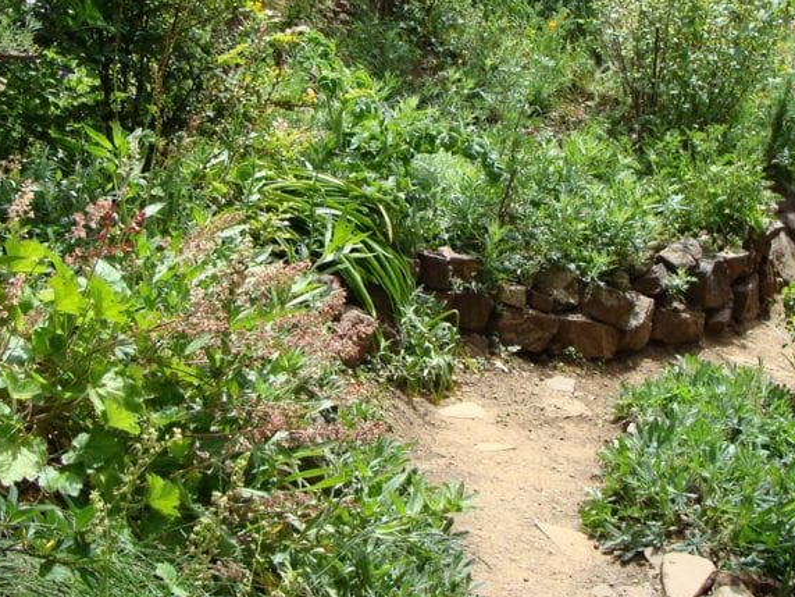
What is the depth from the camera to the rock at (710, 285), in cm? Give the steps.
Edges: (709, 258), (709, 311)
True size across the view ~ 28.4 cm
Size in the image = 311 - 258 = 53 px
Focal length ~ 1270 px
Depth = focal length * true size / size in the image = 1270 * 28.4 / 53 = 680.5 cm
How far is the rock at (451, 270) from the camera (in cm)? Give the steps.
Edges: (416, 270), (479, 270)
True size across the view ~ 28.1 cm
Size in the image = 479 - 416 = 63 px
Depth = focal length * true size / size in the image = 1270 * 28.1 / 63 = 566.5 cm
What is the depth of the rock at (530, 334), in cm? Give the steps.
Edges: (493, 321), (555, 338)
True size across the view ~ 30.1 cm
Size in the image = sqrt((555 - 493)**2 + (338 - 321)**2) = 64 px
Depth = focal length * true size / size in the image = 1270 * 30.1 / 64 = 597.3 cm
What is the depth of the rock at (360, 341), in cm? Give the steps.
Edges: (354, 307), (354, 368)
True size across the view ~ 22.8 cm
Size in the image = 368 - 307 = 61 px
Depth = focal length * true size / size in the image = 1270 * 22.8 / 61 = 474.7 cm
